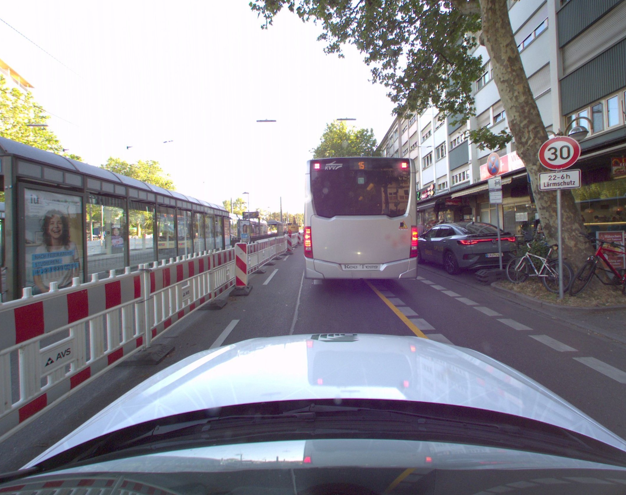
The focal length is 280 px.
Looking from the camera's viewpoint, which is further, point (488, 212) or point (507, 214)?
point (488, 212)

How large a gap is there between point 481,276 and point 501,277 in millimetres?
448

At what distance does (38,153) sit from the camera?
529cm

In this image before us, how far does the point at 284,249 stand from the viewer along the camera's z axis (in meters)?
16.7

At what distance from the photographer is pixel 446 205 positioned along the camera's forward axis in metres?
23.2

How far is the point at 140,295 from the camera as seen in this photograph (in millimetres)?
3512

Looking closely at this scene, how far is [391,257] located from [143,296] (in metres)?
4.52

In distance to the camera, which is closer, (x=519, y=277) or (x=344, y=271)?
(x=344, y=271)

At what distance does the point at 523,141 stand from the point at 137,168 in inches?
2758

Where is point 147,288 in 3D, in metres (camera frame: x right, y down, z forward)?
(-1.98, 0.48, 3.61)

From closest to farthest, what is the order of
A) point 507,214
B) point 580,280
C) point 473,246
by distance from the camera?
point 580,280
point 473,246
point 507,214

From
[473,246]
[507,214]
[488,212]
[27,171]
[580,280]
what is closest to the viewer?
[27,171]

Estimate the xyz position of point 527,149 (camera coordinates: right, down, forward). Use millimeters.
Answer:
(4252, -1898, 5226)

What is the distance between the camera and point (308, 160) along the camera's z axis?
243 inches

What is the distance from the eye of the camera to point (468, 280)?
7667mm

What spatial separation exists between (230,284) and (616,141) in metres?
11.0

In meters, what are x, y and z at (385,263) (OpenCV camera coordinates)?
(1.59, 0.32, 6.09)

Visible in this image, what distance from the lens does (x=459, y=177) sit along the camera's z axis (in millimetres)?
20427

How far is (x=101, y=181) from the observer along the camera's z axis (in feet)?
21.2

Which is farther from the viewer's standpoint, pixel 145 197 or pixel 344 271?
pixel 145 197

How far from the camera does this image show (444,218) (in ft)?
78.2

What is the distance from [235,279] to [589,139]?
13.3 meters

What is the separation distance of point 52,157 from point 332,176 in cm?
539
